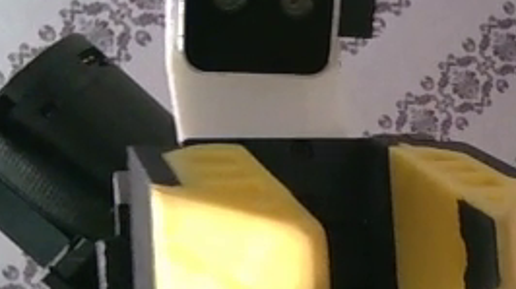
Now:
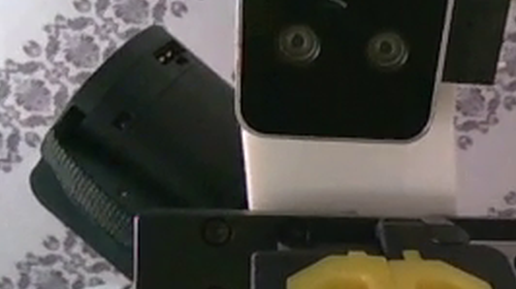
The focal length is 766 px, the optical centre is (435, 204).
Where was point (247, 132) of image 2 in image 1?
moved
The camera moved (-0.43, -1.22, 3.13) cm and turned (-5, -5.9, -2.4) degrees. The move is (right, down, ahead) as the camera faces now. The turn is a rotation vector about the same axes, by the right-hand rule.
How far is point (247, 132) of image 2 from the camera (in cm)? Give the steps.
Match in image 1: it moved, so can't triangulate
Depth by eye ≈ 17.2 cm
